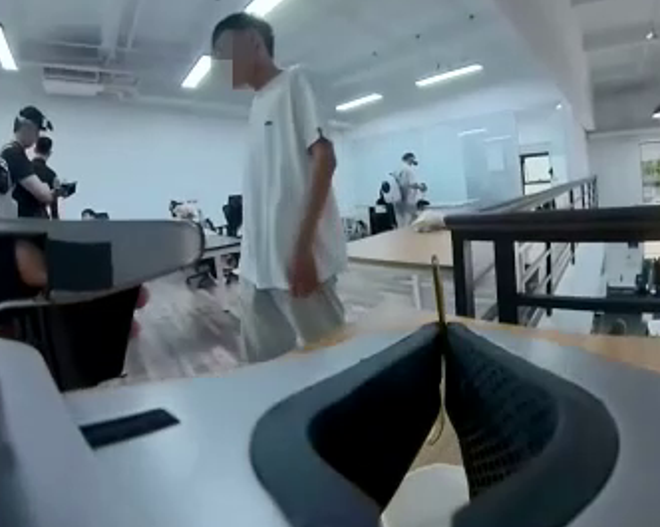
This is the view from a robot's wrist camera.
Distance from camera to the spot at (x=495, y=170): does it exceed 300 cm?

Yes.

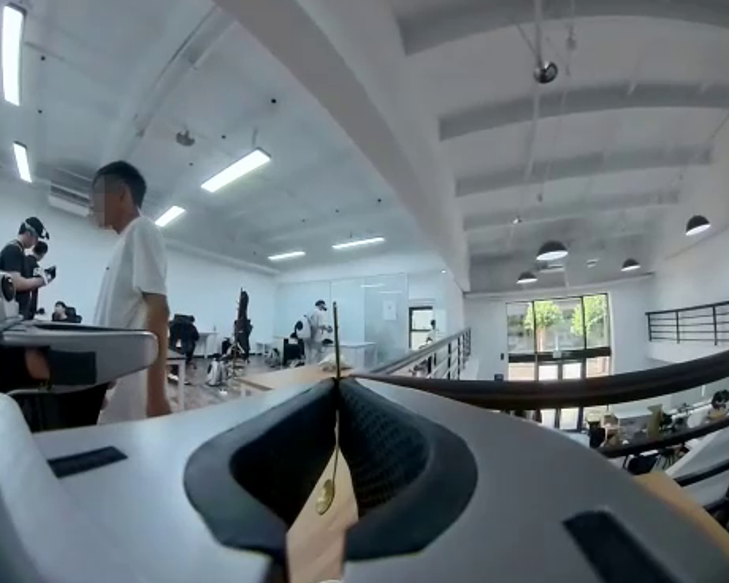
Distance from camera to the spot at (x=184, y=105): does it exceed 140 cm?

Yes.

